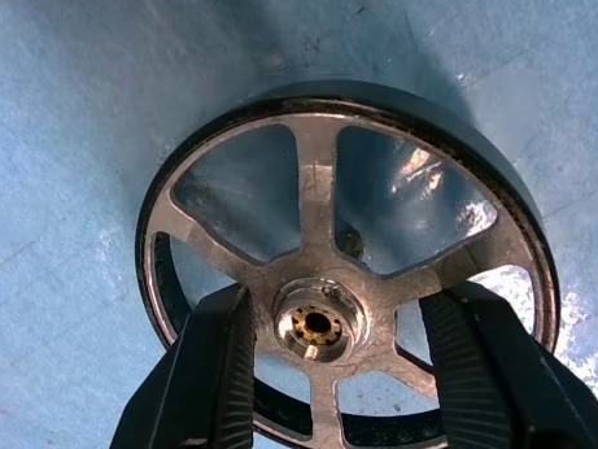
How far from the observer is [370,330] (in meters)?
0.10

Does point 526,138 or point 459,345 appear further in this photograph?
point 526,138

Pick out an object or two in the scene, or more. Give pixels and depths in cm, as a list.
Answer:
- spoked rotor [341, 339]: 10.0 cm

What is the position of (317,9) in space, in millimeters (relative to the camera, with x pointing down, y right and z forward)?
(-41, 4, 97)

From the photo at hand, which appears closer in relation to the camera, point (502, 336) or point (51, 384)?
point (502, 336)

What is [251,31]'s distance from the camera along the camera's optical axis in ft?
0.33

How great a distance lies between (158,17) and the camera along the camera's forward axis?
99mm

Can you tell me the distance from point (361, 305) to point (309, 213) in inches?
0.81

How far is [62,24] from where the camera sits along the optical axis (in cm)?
10.1

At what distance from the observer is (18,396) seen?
6.19 inches

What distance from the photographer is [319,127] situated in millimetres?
93

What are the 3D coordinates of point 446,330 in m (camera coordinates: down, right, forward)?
(0.019, 0.027, 0.091)

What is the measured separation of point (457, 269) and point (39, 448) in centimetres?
15.4

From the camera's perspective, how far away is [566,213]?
116 mm

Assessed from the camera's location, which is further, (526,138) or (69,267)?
(69,267)

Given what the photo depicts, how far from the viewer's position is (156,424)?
0.07m

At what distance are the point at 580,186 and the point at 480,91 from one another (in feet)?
0.11

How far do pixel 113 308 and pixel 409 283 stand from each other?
8.1 centimetres
